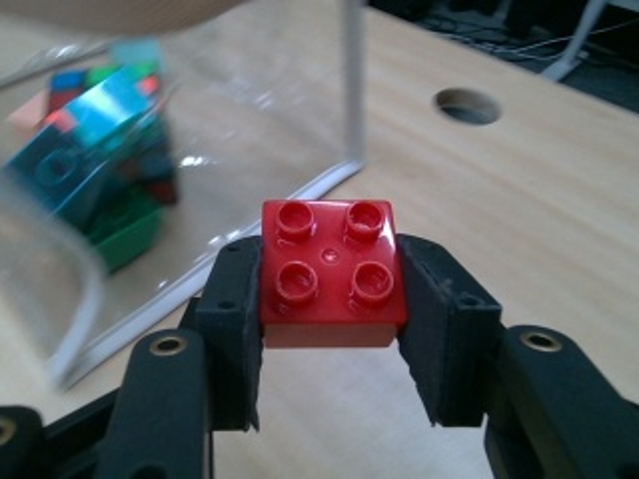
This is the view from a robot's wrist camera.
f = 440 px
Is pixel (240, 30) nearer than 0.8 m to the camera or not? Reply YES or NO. YES
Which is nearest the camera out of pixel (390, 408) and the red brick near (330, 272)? the red brick near (330, 272)
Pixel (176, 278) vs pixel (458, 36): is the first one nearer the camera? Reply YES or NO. YES
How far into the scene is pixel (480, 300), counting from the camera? 0.072 m
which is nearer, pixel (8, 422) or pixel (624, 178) pixel (8, 422)
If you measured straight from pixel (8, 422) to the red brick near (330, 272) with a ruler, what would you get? 0.062 m
